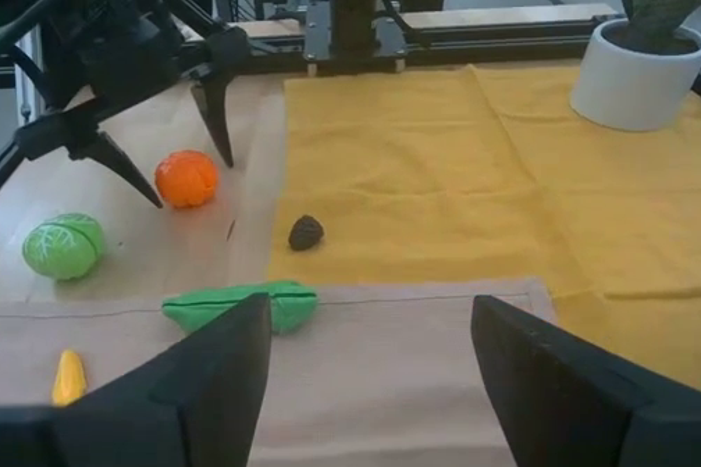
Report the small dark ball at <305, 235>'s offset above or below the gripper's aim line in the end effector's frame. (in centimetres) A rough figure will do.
Down: 6 centimetres.

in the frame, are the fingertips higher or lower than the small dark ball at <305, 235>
Lower.

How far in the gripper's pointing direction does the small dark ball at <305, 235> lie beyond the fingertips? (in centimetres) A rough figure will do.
23 centimetres.

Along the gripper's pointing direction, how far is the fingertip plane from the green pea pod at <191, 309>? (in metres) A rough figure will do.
0.15 metres.

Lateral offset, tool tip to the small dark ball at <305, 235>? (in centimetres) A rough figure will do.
Left: 3 centimetres.

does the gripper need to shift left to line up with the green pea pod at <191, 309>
Yes.

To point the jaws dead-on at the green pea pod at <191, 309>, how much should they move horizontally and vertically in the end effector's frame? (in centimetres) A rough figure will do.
Left: 10 centimetres / down: 8 centimetres.

